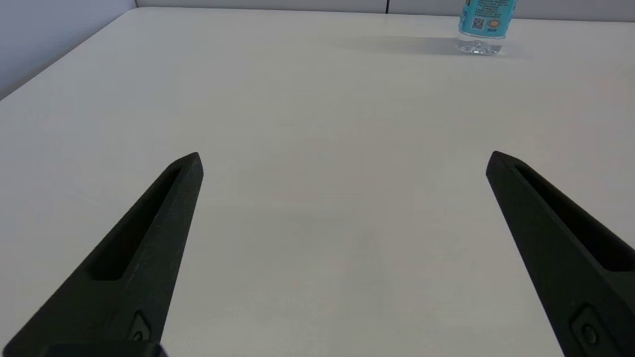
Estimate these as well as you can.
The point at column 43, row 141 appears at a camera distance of 30.8cm.
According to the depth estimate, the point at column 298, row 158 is 29.3cm from the camera.
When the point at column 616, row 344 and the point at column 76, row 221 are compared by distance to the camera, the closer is the point at column 616, row 344.
